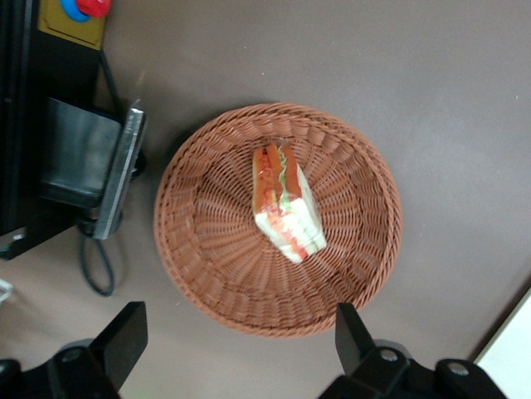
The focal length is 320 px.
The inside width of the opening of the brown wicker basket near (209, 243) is 27.4 centimeters.
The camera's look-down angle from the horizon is 74 degrees.
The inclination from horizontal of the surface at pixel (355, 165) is 63 degrees.
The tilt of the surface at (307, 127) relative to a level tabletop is 64 degrees.
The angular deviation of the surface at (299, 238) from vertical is 41 degrees.
